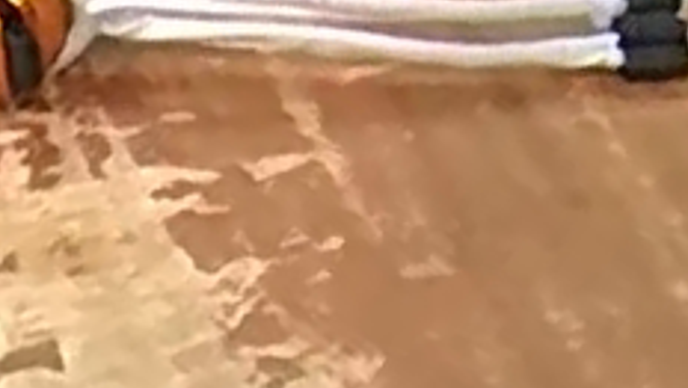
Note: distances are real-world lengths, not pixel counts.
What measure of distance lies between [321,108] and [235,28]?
48 millimetres

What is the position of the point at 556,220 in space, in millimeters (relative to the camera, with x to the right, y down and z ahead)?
(80, 10, 635)

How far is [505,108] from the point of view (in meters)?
0.703

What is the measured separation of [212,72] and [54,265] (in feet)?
0.446

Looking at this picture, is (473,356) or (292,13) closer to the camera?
(473,356)

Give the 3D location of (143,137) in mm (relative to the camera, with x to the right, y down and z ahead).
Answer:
(-79, -22, 676)

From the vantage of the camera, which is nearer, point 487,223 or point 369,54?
point 487,223

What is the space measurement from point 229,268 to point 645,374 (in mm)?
155

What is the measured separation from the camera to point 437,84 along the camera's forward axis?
0.700 meters

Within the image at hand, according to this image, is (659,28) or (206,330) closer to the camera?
(206,330)

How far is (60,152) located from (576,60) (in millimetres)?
216

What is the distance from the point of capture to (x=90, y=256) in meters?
0.621

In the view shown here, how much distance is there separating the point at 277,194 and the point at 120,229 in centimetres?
6.1

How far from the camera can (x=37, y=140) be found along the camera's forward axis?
673 millimetres

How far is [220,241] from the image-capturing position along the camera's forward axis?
628 millimetres

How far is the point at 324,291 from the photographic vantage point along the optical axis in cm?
60.6

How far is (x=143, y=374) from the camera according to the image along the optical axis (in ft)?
1.876

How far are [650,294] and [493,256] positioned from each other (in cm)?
6.0

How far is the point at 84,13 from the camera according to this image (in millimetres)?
690

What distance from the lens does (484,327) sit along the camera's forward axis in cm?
59.2

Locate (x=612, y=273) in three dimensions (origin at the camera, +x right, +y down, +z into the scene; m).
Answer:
(0.100, 0.030, 0.623)
